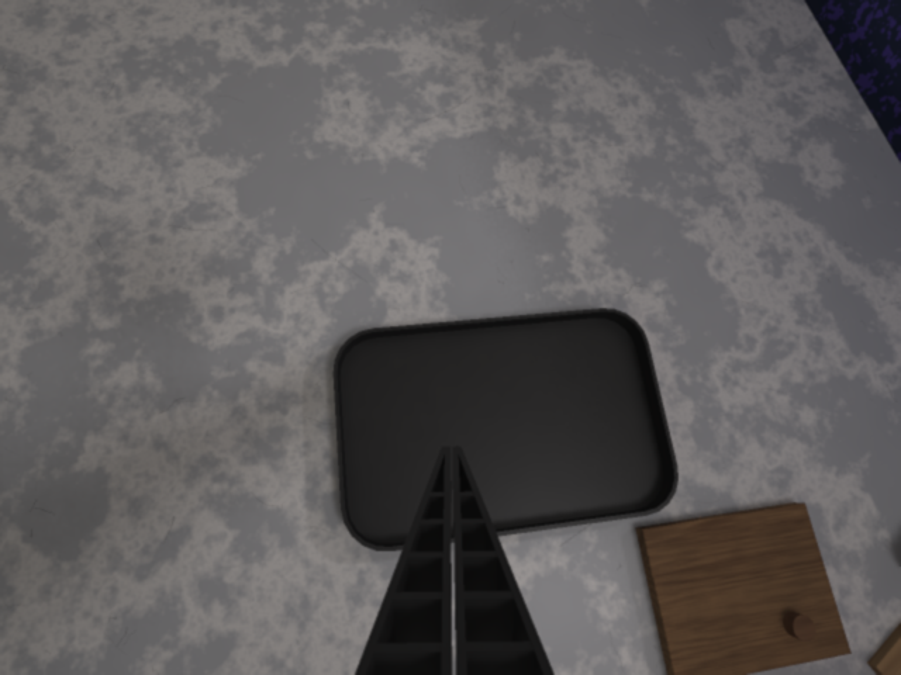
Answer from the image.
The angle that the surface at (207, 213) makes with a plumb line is 90°.
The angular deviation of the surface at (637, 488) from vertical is 90°.
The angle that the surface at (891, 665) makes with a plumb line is 90°.
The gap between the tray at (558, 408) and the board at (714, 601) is 1 cm.
